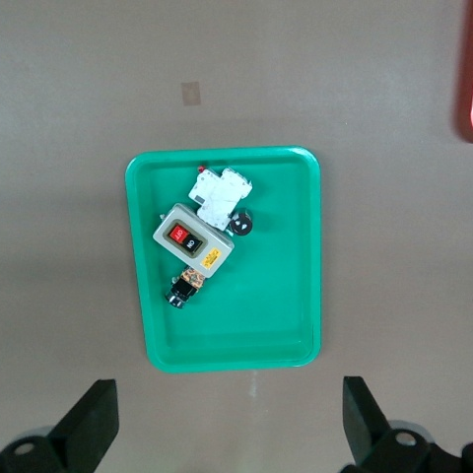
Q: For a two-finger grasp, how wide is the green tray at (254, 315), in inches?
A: I'd estimate 10.3 inches.
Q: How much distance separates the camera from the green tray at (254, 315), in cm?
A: Maybe 60.0 centimetres.
